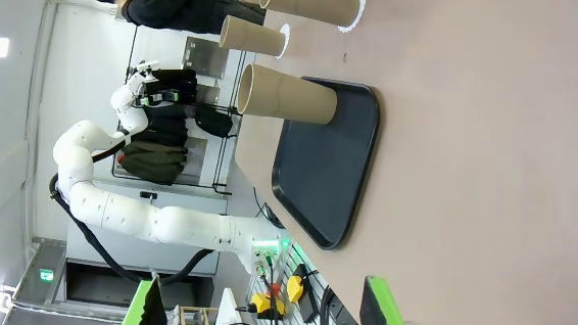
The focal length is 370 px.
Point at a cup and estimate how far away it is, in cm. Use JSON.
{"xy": [270, 92], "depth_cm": 56.8}
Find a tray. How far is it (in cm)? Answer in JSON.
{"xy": [320, 169], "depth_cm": 64.8}
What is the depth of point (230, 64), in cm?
425.6
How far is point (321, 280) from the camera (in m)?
0.880
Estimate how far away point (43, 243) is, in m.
4.362
